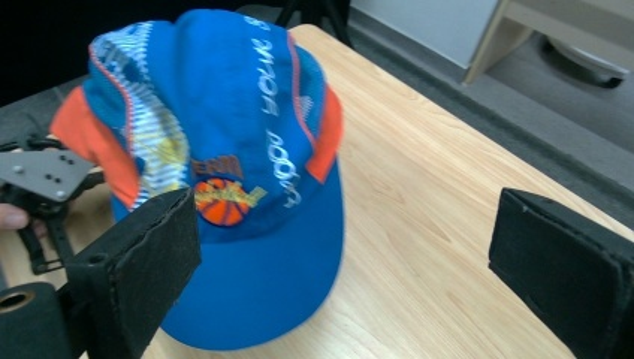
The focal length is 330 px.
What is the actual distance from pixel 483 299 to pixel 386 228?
0.422 feet

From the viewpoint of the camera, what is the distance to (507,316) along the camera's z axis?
0.342 meters

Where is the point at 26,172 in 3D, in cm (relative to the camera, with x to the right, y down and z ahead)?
(-24.4, -0.5, 27.1)

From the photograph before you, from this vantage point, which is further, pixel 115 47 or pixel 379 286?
pixel 379 286

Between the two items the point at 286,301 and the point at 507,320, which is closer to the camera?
the point at 286,301

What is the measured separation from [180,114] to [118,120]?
1.97 inches

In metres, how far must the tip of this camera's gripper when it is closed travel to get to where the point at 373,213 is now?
0.307

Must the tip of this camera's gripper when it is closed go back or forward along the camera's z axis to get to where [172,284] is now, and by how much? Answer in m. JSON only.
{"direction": "back", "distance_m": 0.035}

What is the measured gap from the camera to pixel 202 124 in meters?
0.168

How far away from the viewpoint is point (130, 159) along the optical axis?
0.607ft

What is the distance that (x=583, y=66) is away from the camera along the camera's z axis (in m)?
1.566

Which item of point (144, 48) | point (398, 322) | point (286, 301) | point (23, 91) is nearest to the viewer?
point (144, 48)

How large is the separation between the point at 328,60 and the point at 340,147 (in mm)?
213

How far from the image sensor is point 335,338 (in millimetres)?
325

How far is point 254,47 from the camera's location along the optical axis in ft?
0.615

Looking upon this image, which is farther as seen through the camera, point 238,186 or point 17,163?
point 17,163

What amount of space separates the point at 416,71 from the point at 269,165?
1567mm

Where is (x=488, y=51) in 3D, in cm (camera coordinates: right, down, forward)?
(75.4, -56.0, 141.8)

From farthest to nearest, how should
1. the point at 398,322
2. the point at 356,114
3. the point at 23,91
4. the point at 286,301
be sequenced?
the point at 23,91 → the point at 356,114 → the point at 398,322 → the point at 286,301

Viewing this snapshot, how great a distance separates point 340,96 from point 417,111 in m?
0.128

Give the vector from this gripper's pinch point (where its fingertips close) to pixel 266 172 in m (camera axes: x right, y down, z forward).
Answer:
(-0.036, -0.010, 0.069)

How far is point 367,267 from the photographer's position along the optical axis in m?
0.370

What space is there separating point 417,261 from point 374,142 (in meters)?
0.184

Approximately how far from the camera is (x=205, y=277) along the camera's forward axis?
0.197m

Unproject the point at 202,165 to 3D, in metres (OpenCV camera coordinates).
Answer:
(-0.059, -0.007, 0.168)

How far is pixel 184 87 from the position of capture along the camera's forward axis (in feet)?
0.553

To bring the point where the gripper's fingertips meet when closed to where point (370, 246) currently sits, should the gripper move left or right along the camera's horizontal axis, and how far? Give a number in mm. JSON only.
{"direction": "right", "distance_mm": 55}
